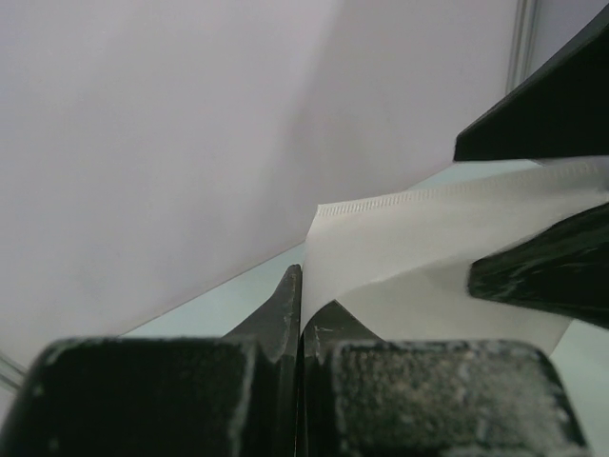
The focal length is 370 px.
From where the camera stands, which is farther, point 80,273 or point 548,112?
point 80,273

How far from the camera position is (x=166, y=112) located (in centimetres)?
56.2

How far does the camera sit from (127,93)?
20.76 inches

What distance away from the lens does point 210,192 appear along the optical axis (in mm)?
663

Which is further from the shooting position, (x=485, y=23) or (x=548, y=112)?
(x=485, y=23)

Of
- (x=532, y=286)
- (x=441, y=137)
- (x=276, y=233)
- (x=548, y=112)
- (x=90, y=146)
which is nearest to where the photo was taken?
(x=532, y=286)

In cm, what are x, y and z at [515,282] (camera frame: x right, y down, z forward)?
(6.4, 1.6, 11.4)

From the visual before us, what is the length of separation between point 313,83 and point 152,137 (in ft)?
0.927

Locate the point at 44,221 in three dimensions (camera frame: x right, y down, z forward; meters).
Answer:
(-0.407, -0.015, 0.568)

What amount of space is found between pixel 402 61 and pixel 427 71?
0.233 feet

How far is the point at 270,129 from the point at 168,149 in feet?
0.572

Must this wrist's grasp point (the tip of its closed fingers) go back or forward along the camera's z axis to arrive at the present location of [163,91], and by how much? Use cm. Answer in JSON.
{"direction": "forward", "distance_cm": 39.6}

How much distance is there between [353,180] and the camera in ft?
2.604

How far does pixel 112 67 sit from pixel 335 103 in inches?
14.30

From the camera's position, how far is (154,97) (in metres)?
0.545

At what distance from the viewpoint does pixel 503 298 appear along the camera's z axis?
118 mm

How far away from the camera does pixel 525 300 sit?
114 millimetres

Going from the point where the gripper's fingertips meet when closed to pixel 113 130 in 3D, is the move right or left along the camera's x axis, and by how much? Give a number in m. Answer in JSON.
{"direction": "left", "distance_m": 0.284}

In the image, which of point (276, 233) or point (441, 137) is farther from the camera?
point (441, 137)

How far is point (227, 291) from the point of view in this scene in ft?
2.482

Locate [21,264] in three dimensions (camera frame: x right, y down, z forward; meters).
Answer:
(-0.456, 0.052, 0.586)

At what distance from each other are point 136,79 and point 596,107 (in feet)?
1.786

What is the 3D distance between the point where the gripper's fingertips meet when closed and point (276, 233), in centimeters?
63.0

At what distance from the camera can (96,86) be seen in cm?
50.6

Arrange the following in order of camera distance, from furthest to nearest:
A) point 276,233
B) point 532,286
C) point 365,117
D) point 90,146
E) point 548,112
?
point 276,233 → point 365,117 → point 90,146 → point 548,112 → point 532,286

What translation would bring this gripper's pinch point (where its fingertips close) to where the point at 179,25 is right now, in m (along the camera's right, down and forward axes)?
(-0.177, -0.303, 0.362)

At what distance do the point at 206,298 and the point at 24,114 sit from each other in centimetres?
43.1
